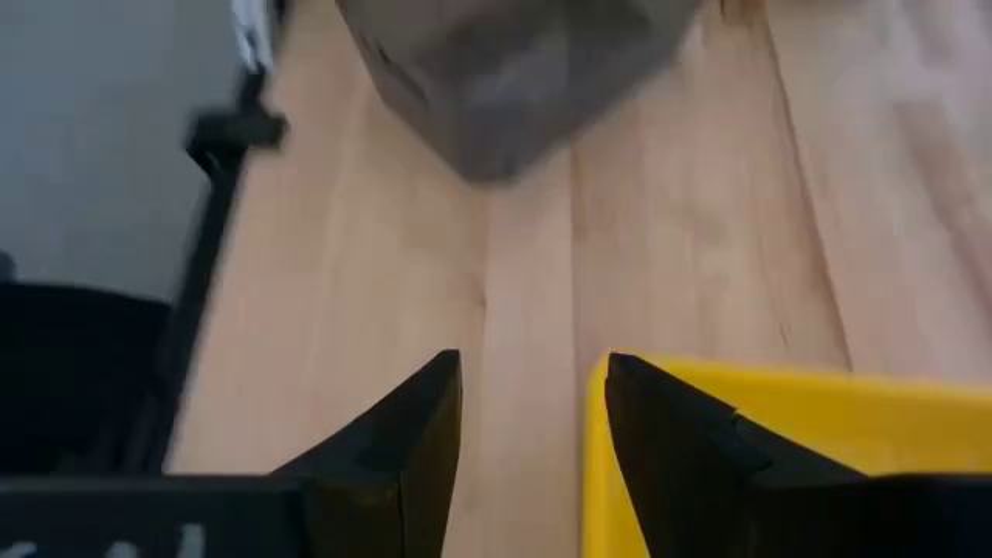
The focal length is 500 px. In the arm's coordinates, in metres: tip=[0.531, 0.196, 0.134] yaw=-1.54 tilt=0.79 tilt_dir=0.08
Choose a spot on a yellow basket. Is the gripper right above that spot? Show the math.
Yellow basket: pixel (887, 427)
Going straight down, the gripper lands at: (530, 442)
Error right in the picture ≈ 0.157 m
Error up in the picture ≈ 0.003 m
Picture right, in the arm's axes = (cos(yaw), sin(yaw)) = (cos(-1.54), sin(-1.54)) = (0.031, -1.000)
Picture up, in the arm's axes = (-sin(yaw), cos(yaw)) = (1.000, 0.031)
Move = error right * picture right + error up * picture up = 0.157 * (0.031, -1.000) + 0.003 * (1.000, 0.031) = (0.008, -0.157) m
Target = tip + move = (0.531, 0.196) + (0.008, -0.157) = (0.539, 0.039) m
Distance to move = sqrt(0.008^2 + (-0.157)^2) = 0.157 m
Lined up (within 0.02 m)? 0.157 >= 0.02, so no
